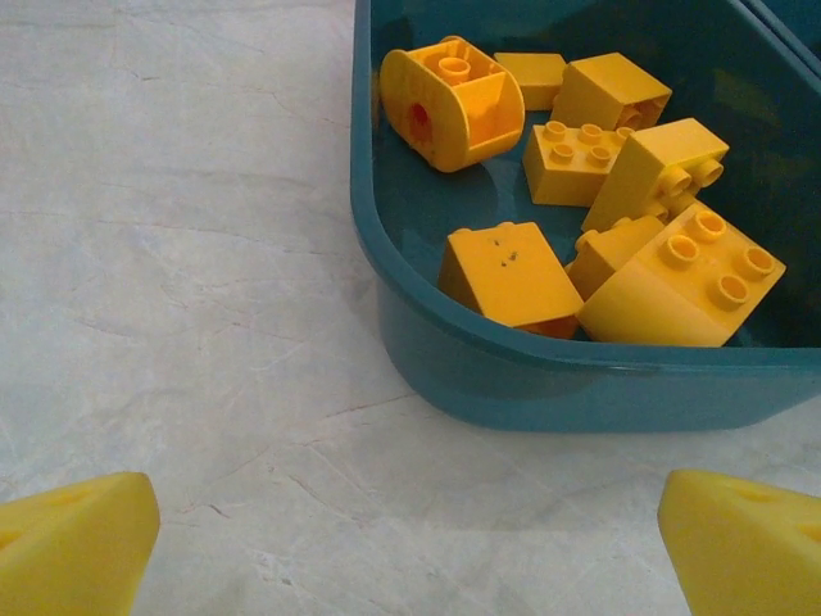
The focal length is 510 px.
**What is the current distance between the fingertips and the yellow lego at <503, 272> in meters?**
0.083 m

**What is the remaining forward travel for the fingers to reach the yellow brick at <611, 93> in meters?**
0.177 m

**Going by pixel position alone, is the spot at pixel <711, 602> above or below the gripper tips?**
below

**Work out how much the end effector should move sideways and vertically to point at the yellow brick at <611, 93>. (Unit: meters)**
0.093 m right; 0.061 m up

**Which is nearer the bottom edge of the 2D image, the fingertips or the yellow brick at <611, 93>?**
the fingertips

